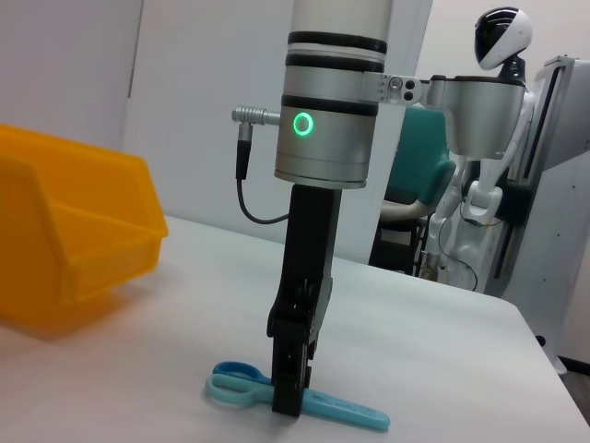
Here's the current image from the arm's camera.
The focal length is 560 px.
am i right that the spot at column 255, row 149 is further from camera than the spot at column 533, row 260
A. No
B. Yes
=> A
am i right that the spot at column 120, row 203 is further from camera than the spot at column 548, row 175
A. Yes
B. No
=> B
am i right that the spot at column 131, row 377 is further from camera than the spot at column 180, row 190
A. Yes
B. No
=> B
